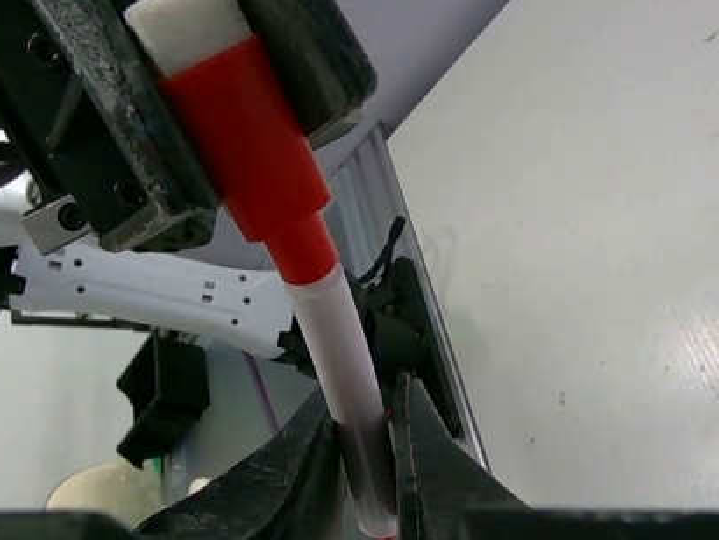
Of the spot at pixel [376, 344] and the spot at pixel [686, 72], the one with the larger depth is the spot at pixel [376, 344].
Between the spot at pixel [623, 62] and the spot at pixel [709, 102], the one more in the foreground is the spot at pixel [709, 102].
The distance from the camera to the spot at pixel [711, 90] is 473 mm.
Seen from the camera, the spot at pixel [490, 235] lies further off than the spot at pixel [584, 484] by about 149 mm.
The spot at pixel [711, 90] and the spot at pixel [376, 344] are 319 mm apart.
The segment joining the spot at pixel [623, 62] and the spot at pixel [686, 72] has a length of 62 mm.
